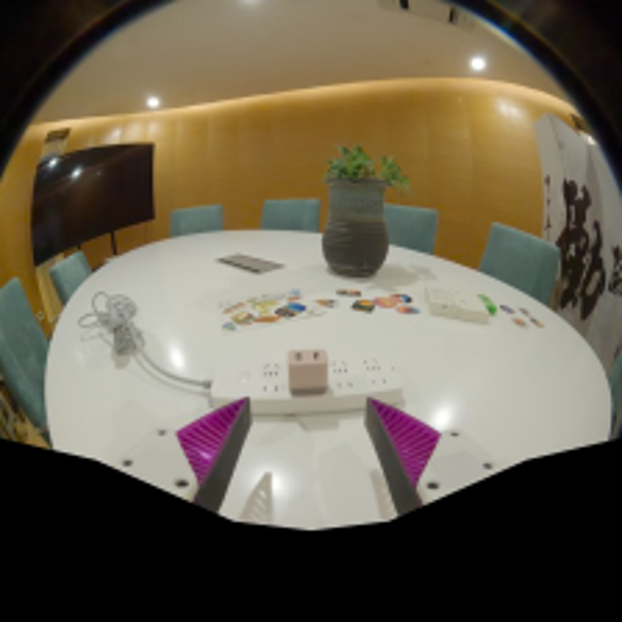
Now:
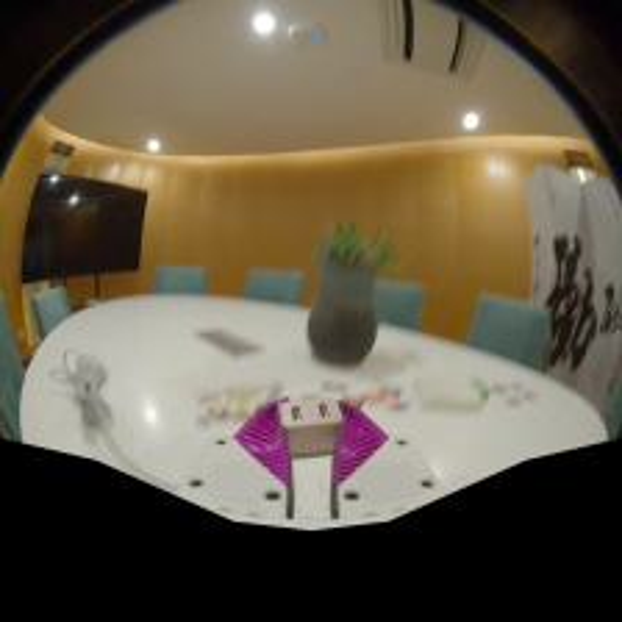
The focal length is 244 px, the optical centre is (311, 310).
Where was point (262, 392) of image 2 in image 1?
[282, 301]
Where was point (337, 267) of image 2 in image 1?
[346, 185]
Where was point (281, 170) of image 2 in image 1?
[288, 106]
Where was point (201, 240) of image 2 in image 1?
[213, 180]
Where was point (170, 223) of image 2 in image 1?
[180, 169]
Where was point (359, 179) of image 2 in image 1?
[369, 110]
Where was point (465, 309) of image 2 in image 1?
[481, 239]
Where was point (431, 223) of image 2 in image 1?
[445, 153]
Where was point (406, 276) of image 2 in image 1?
[422, 203]
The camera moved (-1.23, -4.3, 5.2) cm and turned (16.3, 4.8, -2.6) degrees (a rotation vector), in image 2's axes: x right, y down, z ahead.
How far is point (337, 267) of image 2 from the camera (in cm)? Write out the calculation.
Same point in image 1: (346, 185)
Lens distortion: too large to triangulate
Depth by eye: about 58.7 cm
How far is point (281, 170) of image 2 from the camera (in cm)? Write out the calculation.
Same point in image 1: (288, 106)
Lens distortion: too large to triangulate
Depth by eye: about 307.3 cm
